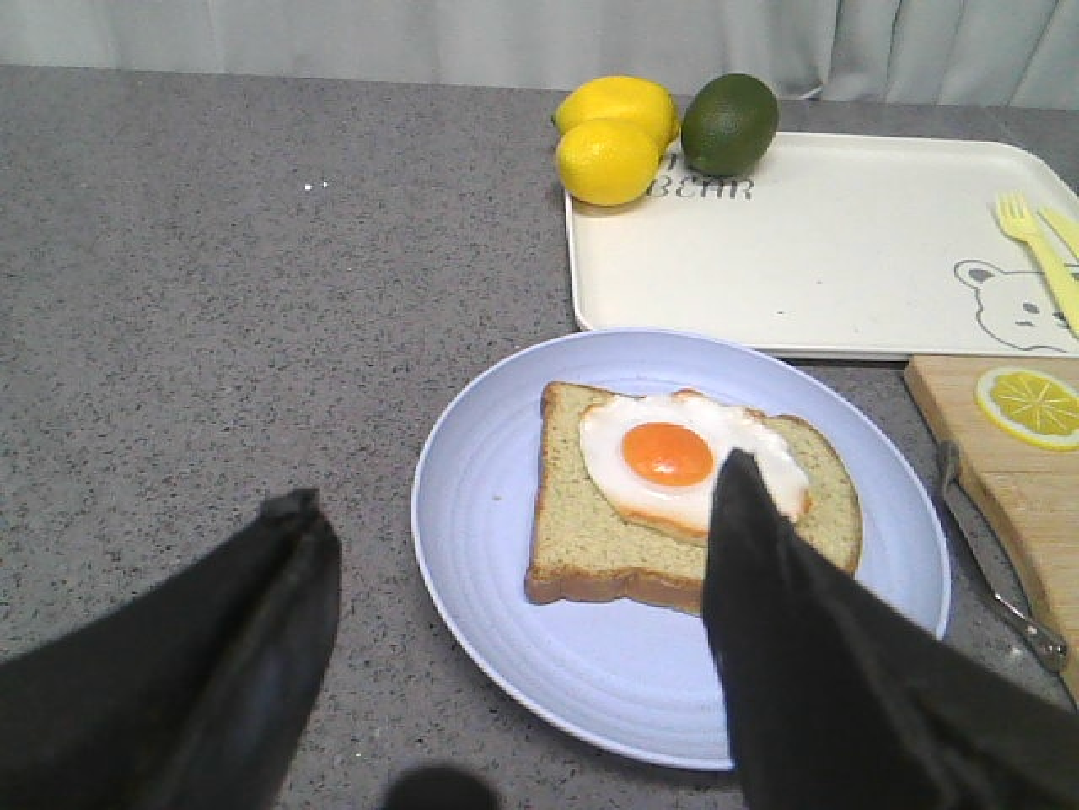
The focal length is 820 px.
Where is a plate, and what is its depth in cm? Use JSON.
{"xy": [619, 674], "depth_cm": 32.1}
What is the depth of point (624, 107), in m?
0.58
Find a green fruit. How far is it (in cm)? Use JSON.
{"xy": [732, 118], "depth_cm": 58.4}
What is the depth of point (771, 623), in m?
0.09
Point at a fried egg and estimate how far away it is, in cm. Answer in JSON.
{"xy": [653, 451], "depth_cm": 36.4}
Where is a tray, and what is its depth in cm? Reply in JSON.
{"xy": [860, 245], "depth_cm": 56.5}
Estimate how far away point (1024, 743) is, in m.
0.06
